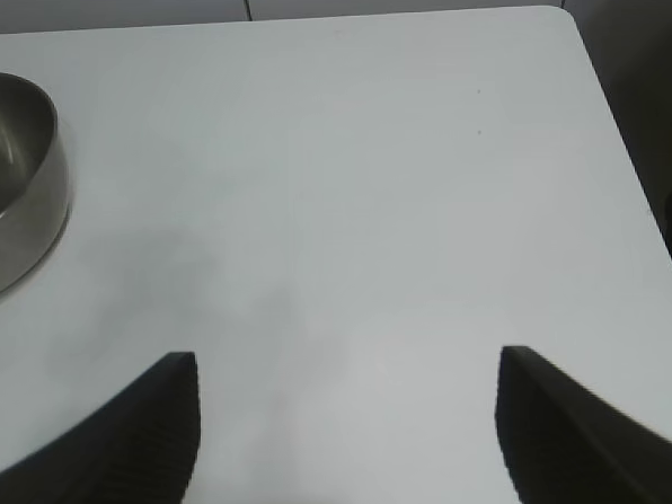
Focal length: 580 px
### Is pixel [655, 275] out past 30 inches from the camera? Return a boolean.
False

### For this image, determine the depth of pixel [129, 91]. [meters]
0.544 meters.

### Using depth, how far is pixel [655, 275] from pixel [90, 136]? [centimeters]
45.7 centimeters.

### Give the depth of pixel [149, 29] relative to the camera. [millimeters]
615 millimeters.

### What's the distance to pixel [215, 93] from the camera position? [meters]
0.543 meters.

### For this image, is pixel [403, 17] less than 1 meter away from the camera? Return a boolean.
True

